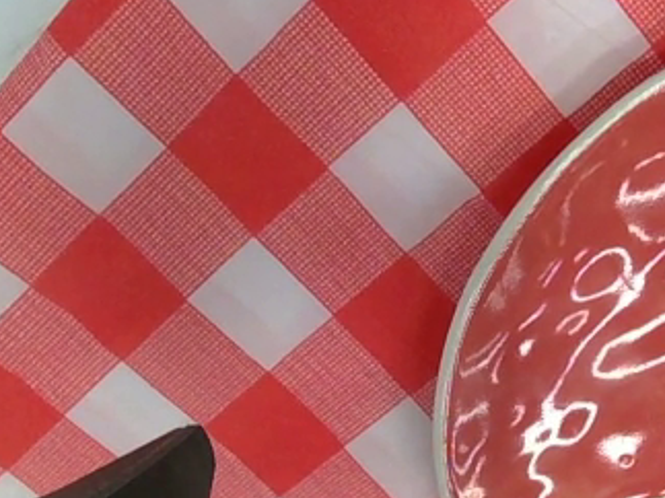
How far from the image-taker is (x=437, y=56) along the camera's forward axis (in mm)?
210

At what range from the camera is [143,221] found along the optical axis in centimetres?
23.5

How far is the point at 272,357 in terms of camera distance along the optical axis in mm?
242

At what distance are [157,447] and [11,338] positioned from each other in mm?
132

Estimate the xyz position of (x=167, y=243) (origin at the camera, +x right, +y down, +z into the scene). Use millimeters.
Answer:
(-45, -1, 236)

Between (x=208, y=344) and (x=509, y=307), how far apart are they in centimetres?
9.0

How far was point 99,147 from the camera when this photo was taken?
0.757 ft

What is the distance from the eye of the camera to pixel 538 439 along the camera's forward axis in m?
0.22

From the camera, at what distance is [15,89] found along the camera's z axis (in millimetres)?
229

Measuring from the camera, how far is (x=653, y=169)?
0.20m

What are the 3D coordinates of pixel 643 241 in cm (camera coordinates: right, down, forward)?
(8.2, -0.2, 20.6)

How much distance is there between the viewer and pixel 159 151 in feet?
0.75

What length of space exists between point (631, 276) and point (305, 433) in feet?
0.35

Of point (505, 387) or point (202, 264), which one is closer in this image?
point (505, 387)

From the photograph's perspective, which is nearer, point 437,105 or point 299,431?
point 437,105

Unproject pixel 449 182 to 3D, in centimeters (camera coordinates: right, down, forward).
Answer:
(3.2, -1.8, 21.9)

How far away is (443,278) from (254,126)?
2.56 inches

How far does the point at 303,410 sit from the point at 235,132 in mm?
83

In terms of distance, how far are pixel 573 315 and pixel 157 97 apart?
124 mm

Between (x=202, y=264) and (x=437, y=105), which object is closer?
(x=437, y=105)

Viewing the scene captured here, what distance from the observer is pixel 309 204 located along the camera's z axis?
227 millimetres
